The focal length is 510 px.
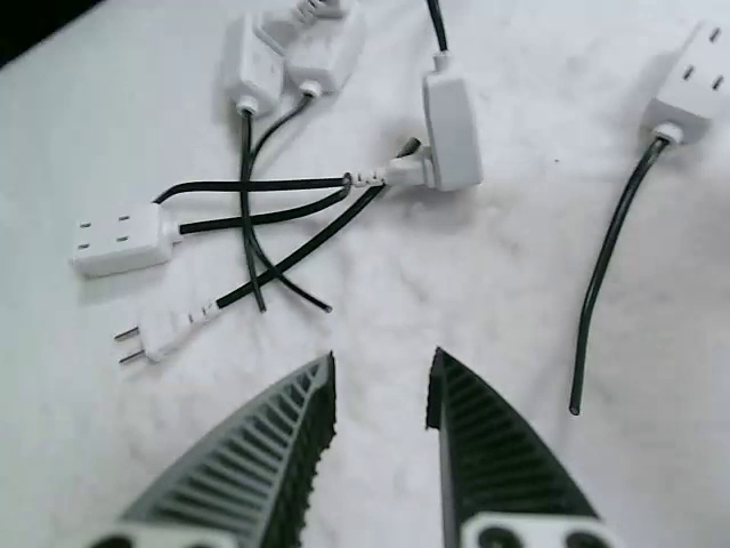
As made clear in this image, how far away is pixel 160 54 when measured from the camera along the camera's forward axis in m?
0.332

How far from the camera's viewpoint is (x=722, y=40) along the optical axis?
0.214 m

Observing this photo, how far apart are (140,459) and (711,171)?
28.1 centimetres

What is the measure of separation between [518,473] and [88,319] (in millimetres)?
253

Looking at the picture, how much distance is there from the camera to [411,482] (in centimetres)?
20.6

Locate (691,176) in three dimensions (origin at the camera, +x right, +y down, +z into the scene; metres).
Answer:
(0.137, -0.041, 0.218)

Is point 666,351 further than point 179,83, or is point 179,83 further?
point 179,83

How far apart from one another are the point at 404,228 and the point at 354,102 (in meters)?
0.083

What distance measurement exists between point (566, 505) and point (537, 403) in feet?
0.425

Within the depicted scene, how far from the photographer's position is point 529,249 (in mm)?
225

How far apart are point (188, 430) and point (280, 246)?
3.80 inches

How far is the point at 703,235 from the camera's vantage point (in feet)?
0.686

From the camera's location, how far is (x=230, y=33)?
0.284m

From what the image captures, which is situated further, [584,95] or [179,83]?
[179,83]

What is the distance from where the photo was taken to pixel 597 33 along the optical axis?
25.3 cm

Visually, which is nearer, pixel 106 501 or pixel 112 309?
pixel 106 501

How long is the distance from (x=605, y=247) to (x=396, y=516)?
0.453ft

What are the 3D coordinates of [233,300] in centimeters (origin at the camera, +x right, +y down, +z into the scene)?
(-6.5, 1.3, 25.1)

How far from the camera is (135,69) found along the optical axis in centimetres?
33.3

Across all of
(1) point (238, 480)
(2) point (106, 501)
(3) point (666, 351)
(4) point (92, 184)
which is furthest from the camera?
(4) point (92, 184)

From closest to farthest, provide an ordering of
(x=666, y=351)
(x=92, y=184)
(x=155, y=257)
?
(x=666, y=351)
(x=155, y=257)
(x=92, y=184)

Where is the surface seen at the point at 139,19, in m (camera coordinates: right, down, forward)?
(-0.154, -0.172, 0.351)

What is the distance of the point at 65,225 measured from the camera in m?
0.300
